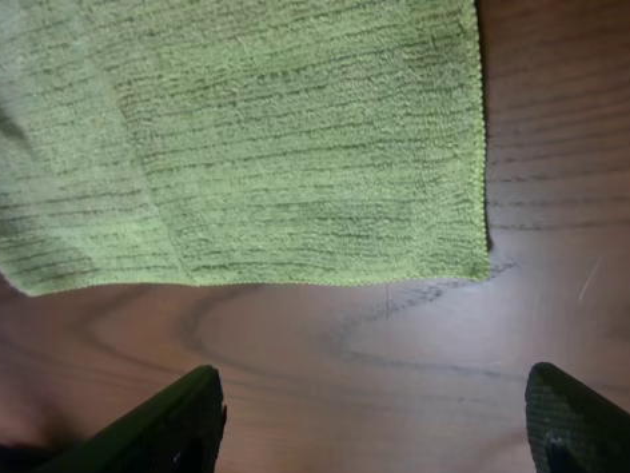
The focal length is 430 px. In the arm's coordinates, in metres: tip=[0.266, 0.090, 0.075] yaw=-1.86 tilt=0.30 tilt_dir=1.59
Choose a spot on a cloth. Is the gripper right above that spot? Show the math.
Cloth: pixel (202, 142)
Spot straight below the gripper: (436, 217)
Error right in the picture ≈ -0.102 m
Error up in the picture ≈ 0.021 m
Picture right, in the arm's axes = (cos(yaw), sin(yaw)) = (cos(-1.86), sin(-1.86)) = (-0.285, -0.958)
Picture up, in the arm's axes = (-sin(yaw), cos(yaw)) = (0.958, -0.285)
Move = error right × picture right + error up × picture up = -0.102 × (-0.285, -0.958) + 0.021 × (0.958, -0.285) = (0.049, 0.092) m
New position = tip + move = (0.266, 0.090) + (0.049, 0.092) = (0.315, 0.182) m
Length of the move = √(0.049² + 0.092²) = 0.104 m
Lined up (within 0.02 m)? 0.104 ≥ 0.02, so no
